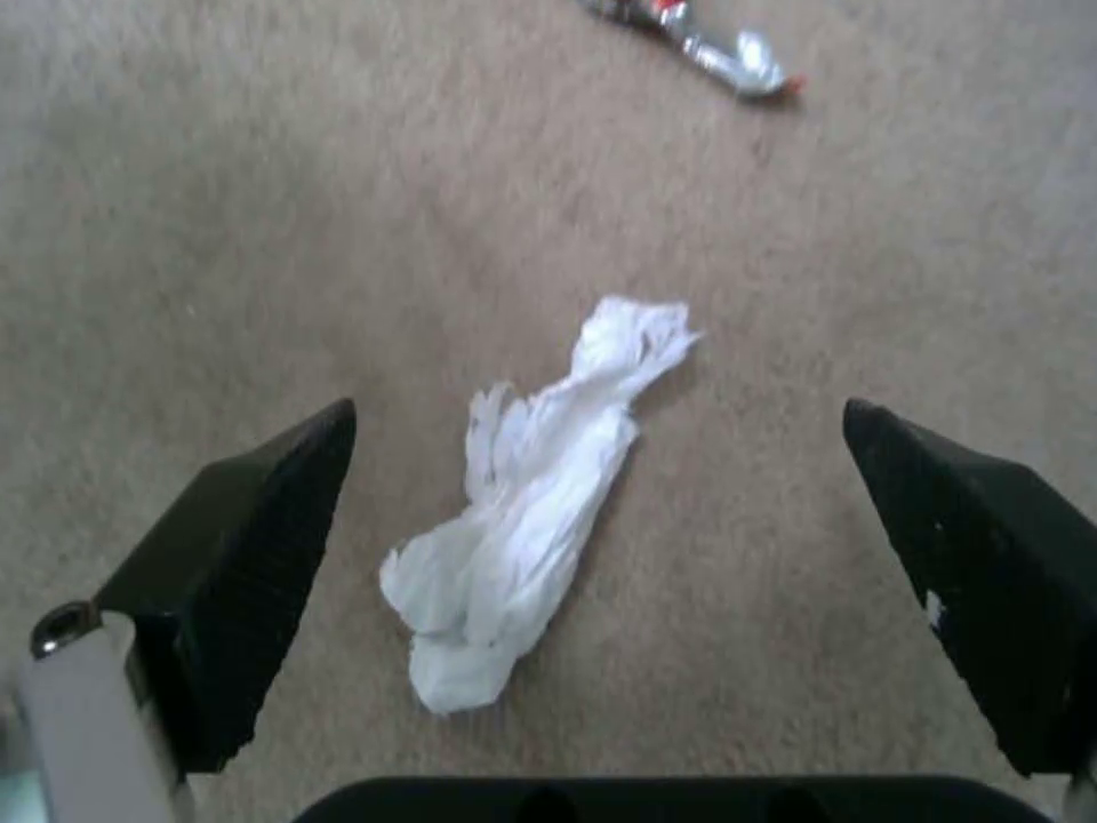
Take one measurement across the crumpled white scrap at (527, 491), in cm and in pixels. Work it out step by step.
True size: about 4.3 cm
Edges: (465, 457), (592, 527)
Apparent size = sqrt((592 - 465)^2 + (527 - 457)^2) = 145 px
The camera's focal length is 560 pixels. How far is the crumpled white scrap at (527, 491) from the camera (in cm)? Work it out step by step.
Depth = focal length * true size / apparent size = 560 * 4.3 / 145 = 16.6 cm
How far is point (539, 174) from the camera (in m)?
0.22
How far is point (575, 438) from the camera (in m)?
0.17
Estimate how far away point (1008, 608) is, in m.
0.08
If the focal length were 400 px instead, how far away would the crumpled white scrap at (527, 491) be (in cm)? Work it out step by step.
Depth = focal length * true size / apparent size = 400 * 4.3 / 145 = 11.9 cm
